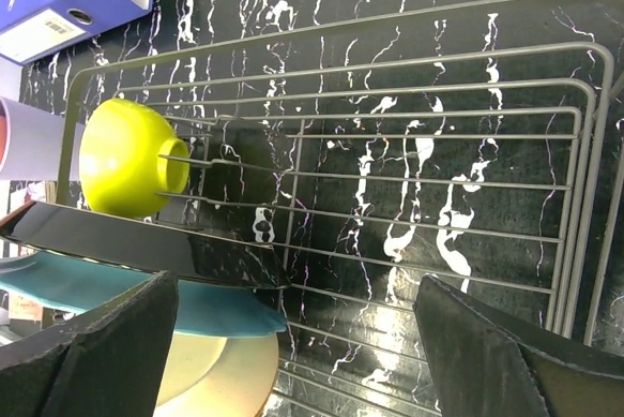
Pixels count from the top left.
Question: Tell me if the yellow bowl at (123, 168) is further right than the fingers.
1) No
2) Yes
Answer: 1

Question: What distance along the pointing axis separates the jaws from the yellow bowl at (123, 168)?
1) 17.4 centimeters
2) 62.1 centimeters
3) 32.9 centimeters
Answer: 1

